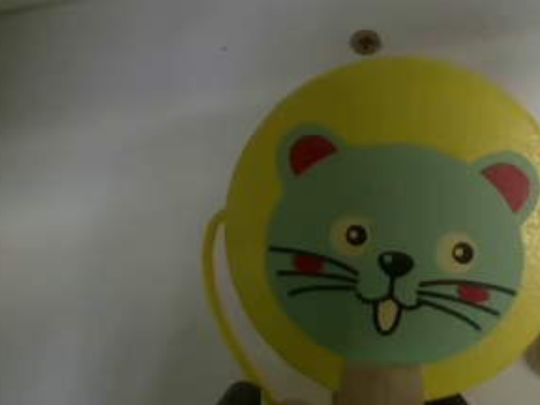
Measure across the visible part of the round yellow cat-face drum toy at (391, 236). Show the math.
Physical size ≈ 4.4 cm
Opposite edges: (373, 61), (405, 365)
Size in pixels = √((405 − 373)² + (365 − 61)²) = 306 px
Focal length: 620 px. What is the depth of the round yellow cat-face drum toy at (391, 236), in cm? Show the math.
Depth = focal length × physical size / size in pixels = 620 × 4.4 / 306 = 8.9 cm
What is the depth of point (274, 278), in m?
0.088
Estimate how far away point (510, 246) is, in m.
0.086
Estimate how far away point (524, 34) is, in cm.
15.4
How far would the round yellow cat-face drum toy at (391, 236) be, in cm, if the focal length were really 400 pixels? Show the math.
Depth = focal length × physical size / size in pixels = 400 × 4.4 / 306 = 5.8 cm
